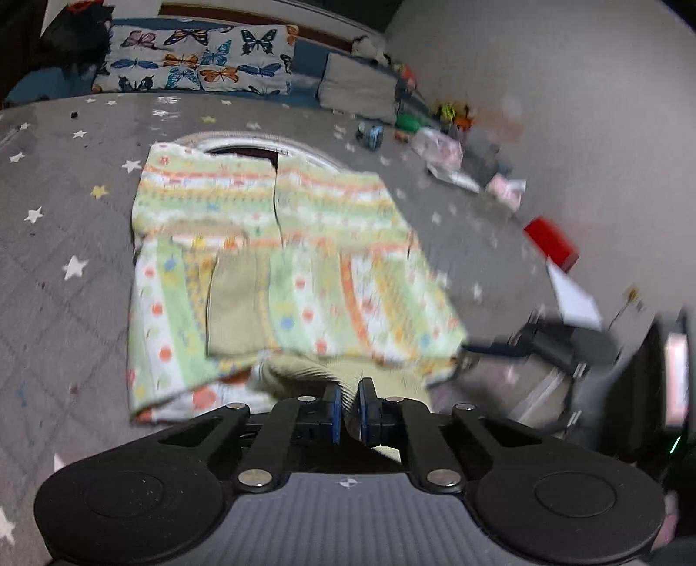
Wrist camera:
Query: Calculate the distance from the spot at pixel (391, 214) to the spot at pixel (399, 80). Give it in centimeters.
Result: About 229.1 cm, straight-line.
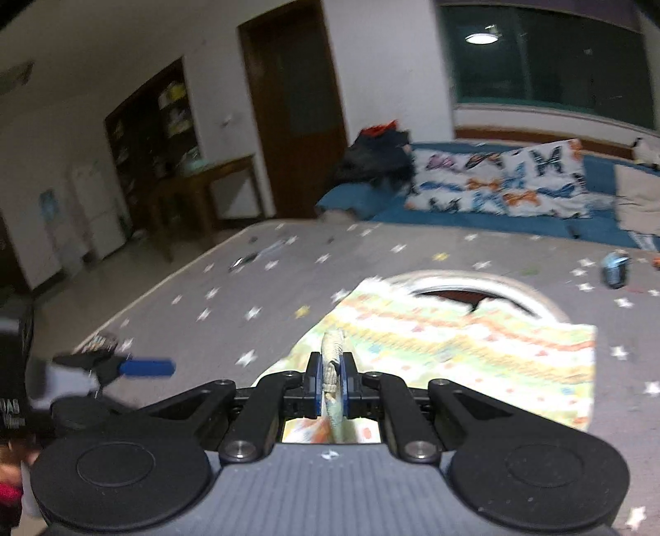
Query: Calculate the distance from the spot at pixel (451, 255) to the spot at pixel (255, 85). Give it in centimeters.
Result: About 254.7 cm, straight-line.
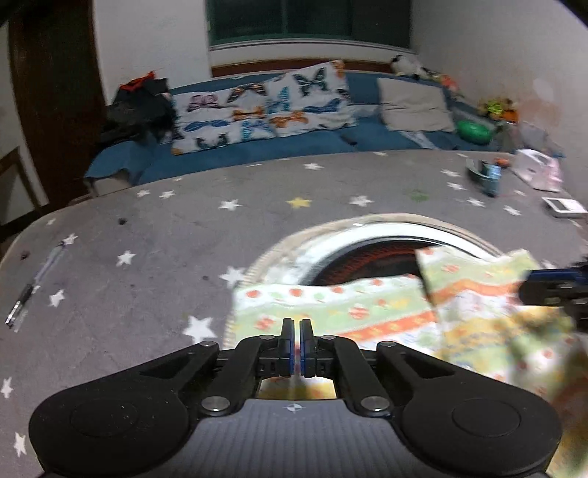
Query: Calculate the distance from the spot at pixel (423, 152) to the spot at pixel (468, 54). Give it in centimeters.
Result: About 221.8 cm, straight-line.
